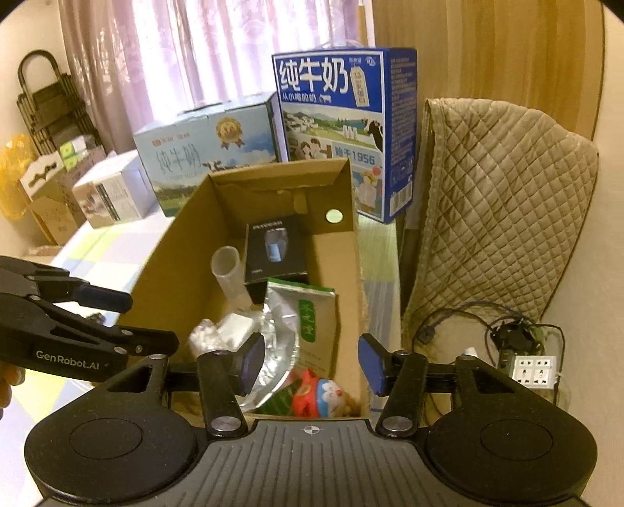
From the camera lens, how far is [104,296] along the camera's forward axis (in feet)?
0.645

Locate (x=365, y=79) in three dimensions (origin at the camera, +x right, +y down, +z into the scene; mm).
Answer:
(72, -254, 325)

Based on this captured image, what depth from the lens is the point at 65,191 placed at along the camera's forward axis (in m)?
0.920

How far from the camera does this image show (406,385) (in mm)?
74

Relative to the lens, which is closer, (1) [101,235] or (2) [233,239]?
(2) [233,239]

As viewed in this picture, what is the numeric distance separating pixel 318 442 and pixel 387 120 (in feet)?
1.284

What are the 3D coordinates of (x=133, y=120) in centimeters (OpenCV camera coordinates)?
(-107.3, -90.6, 135.7)

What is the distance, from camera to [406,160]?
0.425 m

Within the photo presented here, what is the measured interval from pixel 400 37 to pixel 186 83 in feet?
4.205

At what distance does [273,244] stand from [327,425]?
0.347 metres

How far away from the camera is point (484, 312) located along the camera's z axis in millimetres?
659

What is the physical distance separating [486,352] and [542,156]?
1.562 feet

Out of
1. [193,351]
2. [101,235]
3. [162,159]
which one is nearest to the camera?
[193,351]

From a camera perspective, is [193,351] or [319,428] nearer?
[319,428]

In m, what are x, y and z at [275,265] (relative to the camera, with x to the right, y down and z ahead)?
(-0.044, -0.006, 0.363)

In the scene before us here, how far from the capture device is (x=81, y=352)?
0.099 metres

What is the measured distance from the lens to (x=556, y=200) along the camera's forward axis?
429mm

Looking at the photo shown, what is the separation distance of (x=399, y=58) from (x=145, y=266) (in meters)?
0.398

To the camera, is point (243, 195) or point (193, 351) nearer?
point (193, 351)

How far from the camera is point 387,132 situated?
14.17 inches

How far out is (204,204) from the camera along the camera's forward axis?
1.284 ft

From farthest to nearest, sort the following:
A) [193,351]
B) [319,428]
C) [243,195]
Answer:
[243,195] > [193,351] > [319,428]

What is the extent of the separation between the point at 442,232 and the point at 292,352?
41.6 cm
